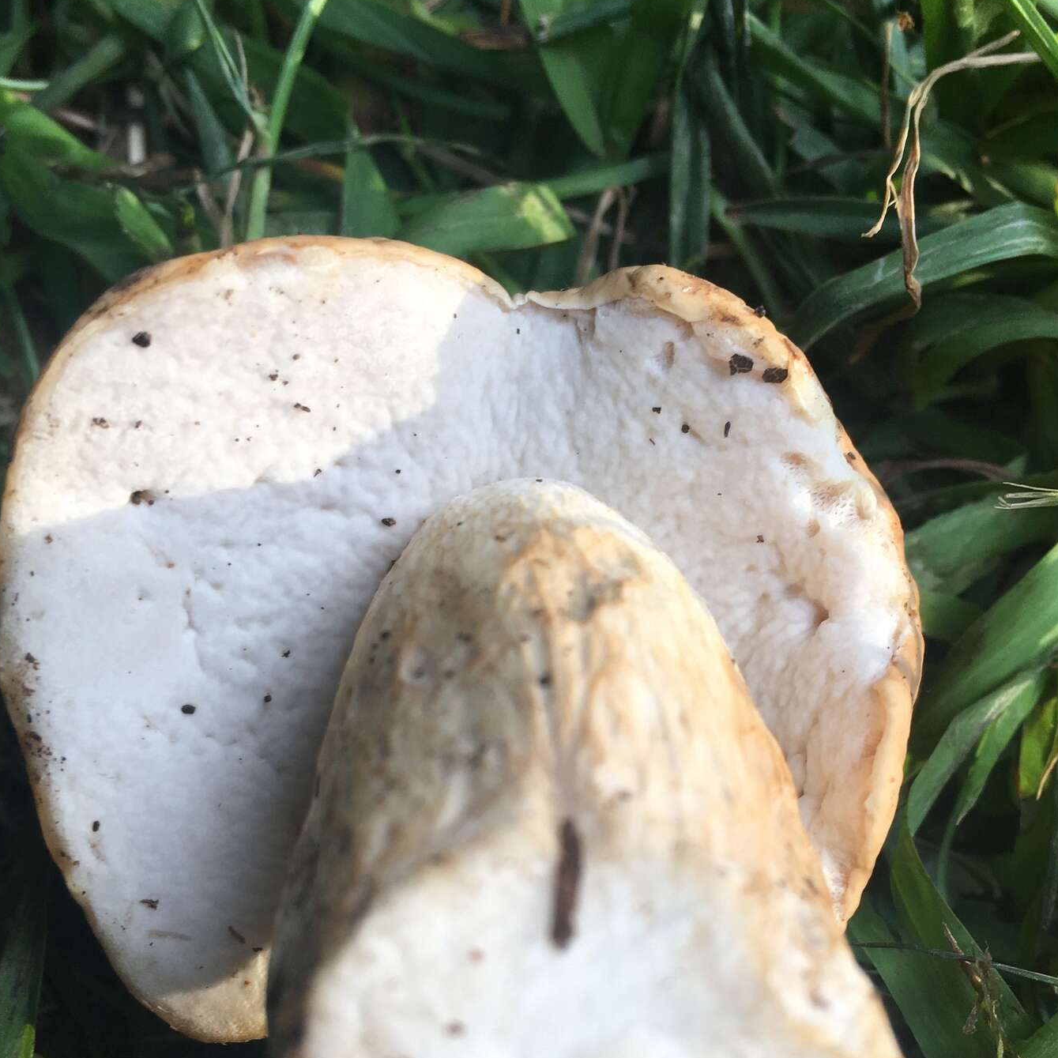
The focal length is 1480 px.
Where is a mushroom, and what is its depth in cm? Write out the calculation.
Position in the image: (307, 510)
Opposite edges: (3, 639), (858, 457)
Size in pixels = sqrt((858 - 3)^2 + (639 - 457)^2) = 874 px
Actual size: about 8.4 cm
Distance from the camera = focal length * actual size / size in pixels = 1480 * 8.4 / 874 = 14.2 cm
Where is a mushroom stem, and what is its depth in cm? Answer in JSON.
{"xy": [574, 961], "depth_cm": 11.1}
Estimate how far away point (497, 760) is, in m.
0.115
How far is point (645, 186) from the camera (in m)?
0.200
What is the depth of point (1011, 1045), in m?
0.162
